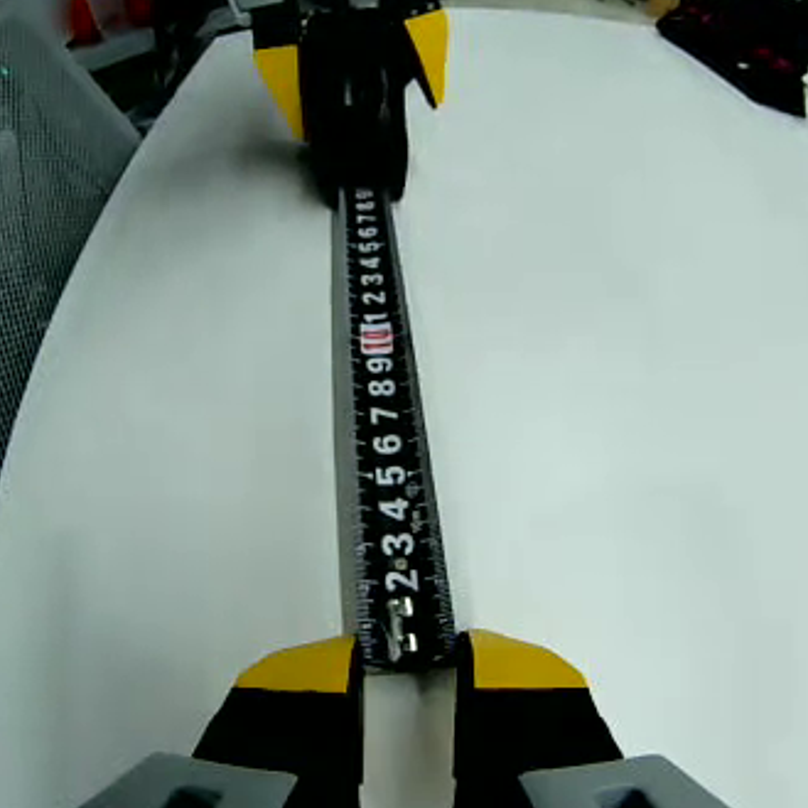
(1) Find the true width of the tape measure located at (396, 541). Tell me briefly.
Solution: My estimate is 2.5 centimetres.
